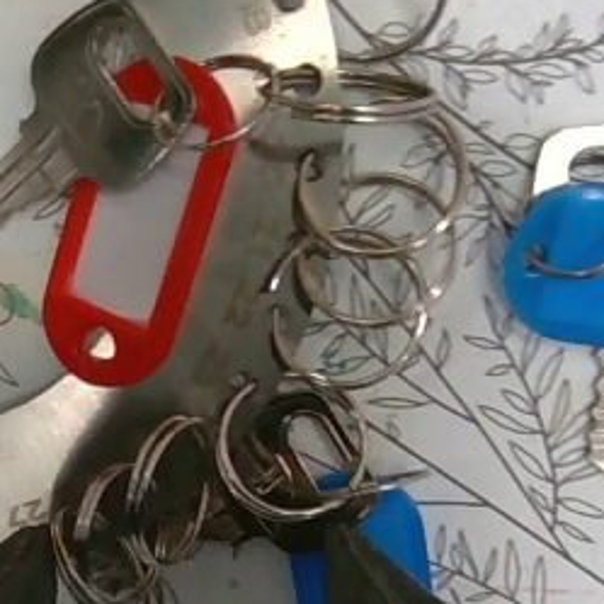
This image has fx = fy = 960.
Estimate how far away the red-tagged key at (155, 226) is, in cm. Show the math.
Real span ≈ 2.2 cm
Edges: (71, 199), (207, 243)
Span in the image = √((207 - 71)² + (243 - 199)²) = 143 px
Distance = focal length · real span / span in the image = 960 · 2.2 / 143 = 14.8 cm
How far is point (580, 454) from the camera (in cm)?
14.5
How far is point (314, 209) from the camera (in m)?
0.138
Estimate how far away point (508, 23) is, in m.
0.129
